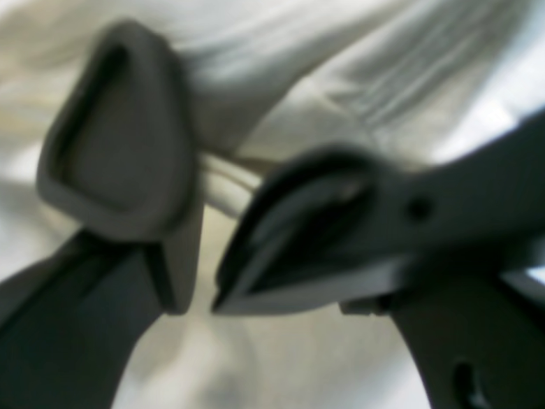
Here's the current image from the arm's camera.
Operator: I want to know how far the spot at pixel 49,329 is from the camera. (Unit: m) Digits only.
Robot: 0.062
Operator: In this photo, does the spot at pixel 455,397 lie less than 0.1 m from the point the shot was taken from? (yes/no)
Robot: yes
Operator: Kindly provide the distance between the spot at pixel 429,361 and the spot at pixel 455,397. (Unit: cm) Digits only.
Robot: 0.9
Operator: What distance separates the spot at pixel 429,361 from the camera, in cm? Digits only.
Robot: 8.1
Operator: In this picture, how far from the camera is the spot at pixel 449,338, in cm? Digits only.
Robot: 7.5
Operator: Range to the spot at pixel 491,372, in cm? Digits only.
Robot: 6.4
